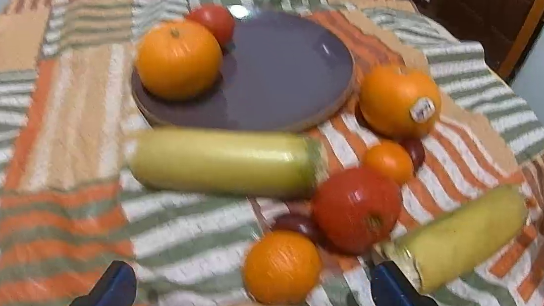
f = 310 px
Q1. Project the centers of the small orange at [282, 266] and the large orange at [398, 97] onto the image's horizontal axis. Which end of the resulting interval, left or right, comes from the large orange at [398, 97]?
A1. Right

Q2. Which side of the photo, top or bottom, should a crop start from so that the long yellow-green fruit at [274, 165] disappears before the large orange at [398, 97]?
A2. Bottom

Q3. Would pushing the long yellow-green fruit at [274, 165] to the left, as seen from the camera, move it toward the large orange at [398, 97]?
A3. No

